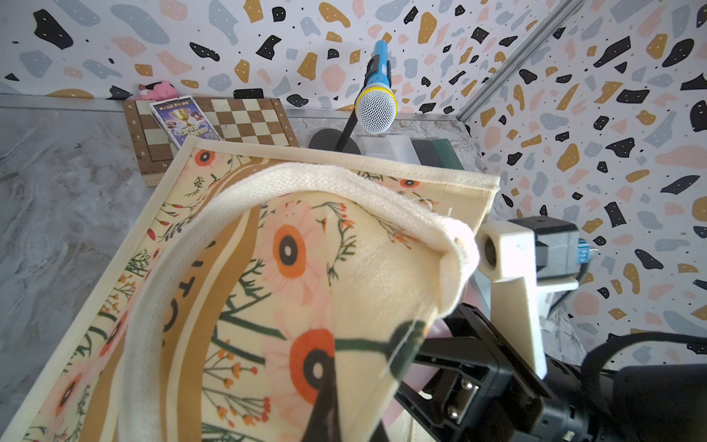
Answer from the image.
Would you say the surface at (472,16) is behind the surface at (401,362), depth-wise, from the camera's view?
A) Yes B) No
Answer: A
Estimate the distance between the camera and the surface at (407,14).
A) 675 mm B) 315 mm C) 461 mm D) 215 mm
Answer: C
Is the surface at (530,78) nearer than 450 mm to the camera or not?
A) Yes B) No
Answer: B
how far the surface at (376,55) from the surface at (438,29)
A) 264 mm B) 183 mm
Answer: A
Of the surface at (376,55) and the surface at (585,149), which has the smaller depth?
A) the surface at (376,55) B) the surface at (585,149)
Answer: A
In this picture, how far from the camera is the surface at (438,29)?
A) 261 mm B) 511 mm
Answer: B
